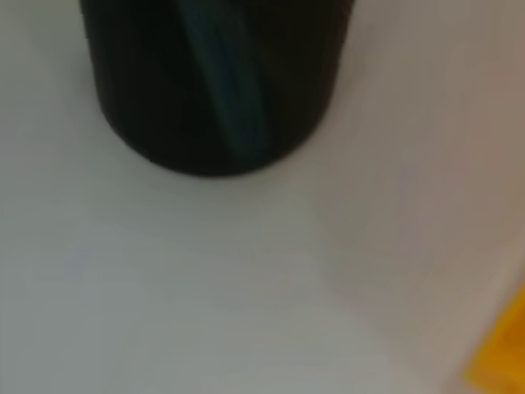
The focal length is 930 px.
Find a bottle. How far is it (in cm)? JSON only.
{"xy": [218, 56], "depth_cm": 24.6}
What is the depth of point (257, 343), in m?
0.289
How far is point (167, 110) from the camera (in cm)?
27.0
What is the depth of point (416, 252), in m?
0.298
